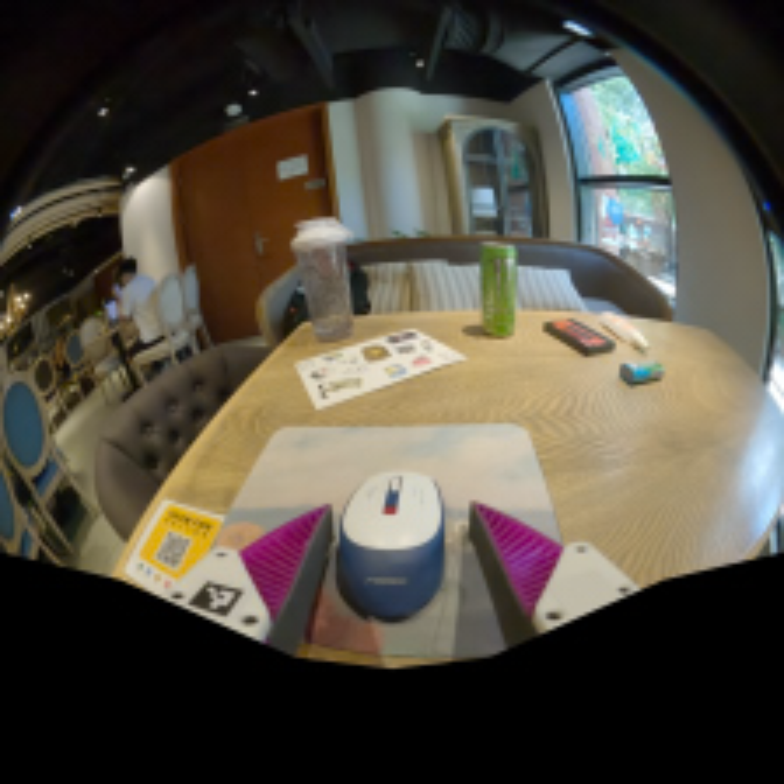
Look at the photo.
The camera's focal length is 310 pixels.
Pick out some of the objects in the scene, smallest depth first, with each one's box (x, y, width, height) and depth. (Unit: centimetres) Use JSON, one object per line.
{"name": "blue and white computer mouse", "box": [336, 472, 108, 148], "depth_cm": 14.5}
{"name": "yellow QR code card", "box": [126, 500, 98, 95], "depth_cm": 19.6}
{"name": "mouse pad", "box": [217, 424, 343, 234], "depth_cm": 26.6}
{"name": "small blue cylinder", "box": [620, 364, 45, 21], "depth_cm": 31.6}
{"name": "green can", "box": [480, 242, 38, 94], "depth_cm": 41.7}
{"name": "white sticker sheet", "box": [294, 329, 172, 81], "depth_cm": 42.6}
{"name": "clear plastic cup", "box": [290, 217, 64, 126], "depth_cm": 43.7}
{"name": "striped cushion", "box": [410, 262, 178, 50], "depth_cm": 123.2}
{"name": "striped cushion", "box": [364, 262, 46, 53], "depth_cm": 136.6}
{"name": "glass door cabinet", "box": [441, 119, 105, 119], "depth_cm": 208.7}
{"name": "white sticker sheet", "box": [276, 154, 32, 24], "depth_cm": 234.0}
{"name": "brown wooden door", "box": [172, 105, 164, 238], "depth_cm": 254.3}

